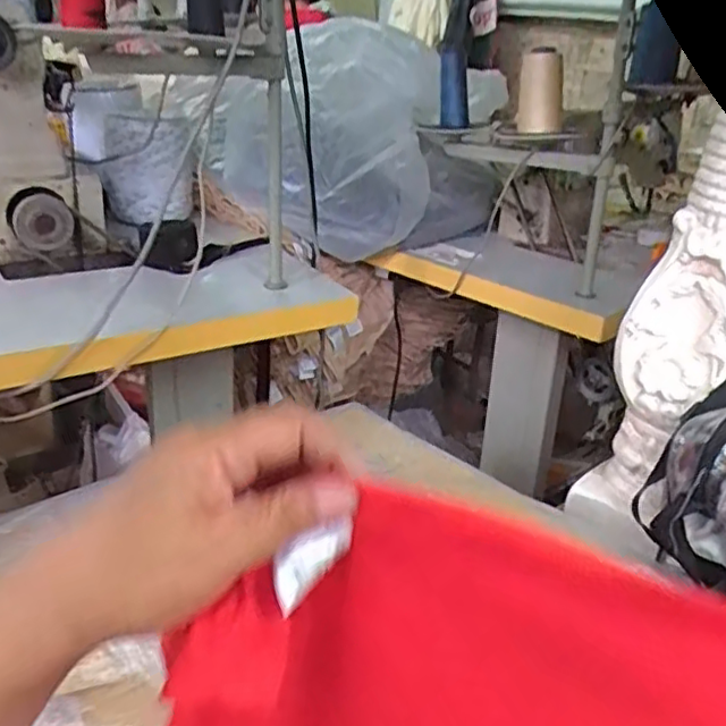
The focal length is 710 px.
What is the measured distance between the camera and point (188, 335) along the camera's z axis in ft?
2.62

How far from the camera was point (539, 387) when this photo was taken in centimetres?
115.4

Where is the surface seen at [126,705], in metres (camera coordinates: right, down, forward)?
(-0.157, 0.226, 0.471)

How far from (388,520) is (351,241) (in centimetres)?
90.1

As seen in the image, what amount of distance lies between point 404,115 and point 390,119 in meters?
0.03

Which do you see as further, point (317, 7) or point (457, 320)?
point (317, 7)

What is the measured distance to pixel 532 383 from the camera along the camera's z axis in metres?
1.16

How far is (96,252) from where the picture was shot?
3.110ft

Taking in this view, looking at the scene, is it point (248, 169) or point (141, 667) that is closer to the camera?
point (141, 667)

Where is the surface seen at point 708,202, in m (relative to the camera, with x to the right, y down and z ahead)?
(0.295, -0.137, 0.608)

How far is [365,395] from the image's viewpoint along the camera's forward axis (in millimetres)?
1570

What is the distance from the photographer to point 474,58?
7.852ft

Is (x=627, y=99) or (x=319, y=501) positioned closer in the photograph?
(x=319, y=501)

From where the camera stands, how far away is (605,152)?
888 mm

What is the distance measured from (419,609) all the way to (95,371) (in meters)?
0.57

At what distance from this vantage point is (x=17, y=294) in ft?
2.99

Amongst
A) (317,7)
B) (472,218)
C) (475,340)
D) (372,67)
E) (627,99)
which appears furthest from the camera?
(317,7)

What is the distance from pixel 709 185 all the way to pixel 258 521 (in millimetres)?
526

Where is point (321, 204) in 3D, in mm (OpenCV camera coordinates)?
(-62, -235, 1058)

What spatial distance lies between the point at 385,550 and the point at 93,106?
1115 millimetres

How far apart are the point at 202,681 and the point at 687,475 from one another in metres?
0.45

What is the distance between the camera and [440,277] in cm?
117.8

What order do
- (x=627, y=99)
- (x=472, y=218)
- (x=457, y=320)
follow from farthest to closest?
(x=457, y=320)
(x=472, y=218)
(x=627, y=99)
